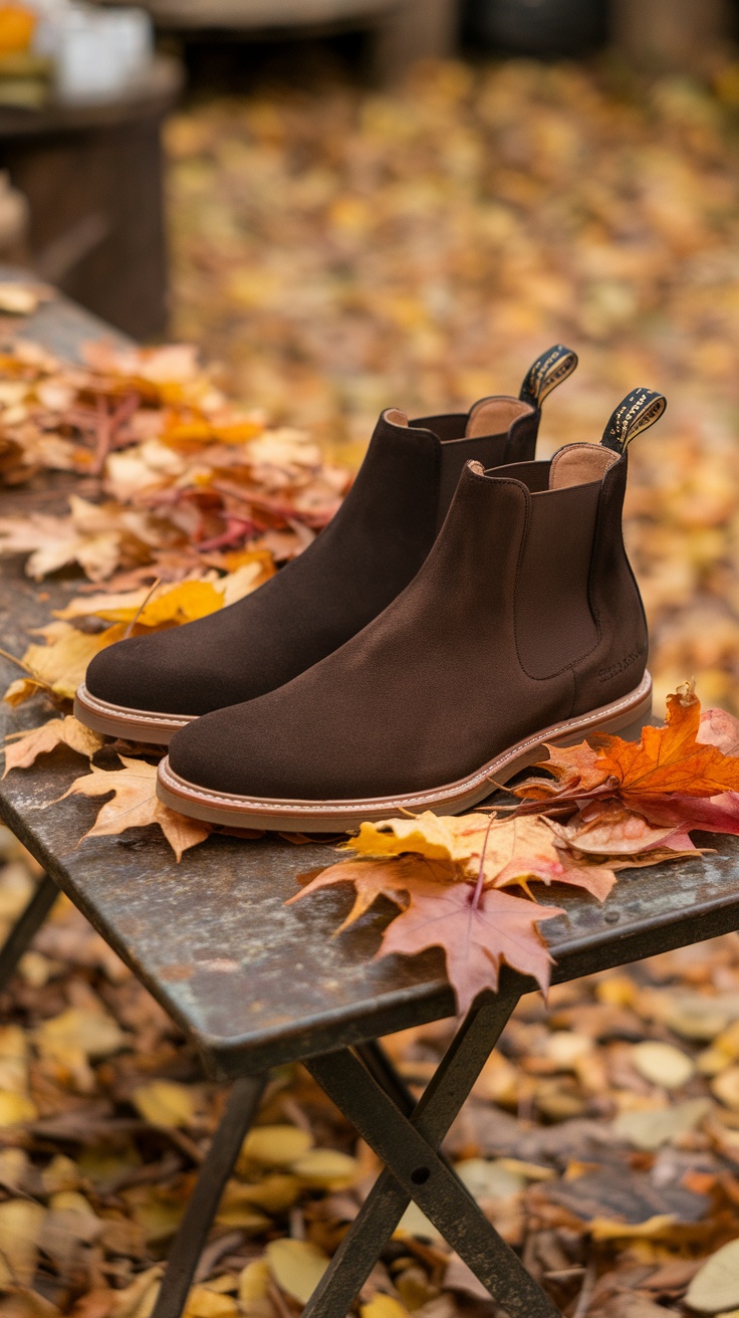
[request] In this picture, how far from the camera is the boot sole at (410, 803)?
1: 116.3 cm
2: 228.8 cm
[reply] 1
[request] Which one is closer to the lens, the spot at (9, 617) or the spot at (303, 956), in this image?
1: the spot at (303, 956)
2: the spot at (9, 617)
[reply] 1
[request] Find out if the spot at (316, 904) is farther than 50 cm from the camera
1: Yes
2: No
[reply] 1
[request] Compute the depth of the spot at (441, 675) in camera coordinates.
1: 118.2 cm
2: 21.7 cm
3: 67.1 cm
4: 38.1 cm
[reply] 1
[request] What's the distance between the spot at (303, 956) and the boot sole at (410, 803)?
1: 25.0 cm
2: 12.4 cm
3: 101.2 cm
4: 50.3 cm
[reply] 2
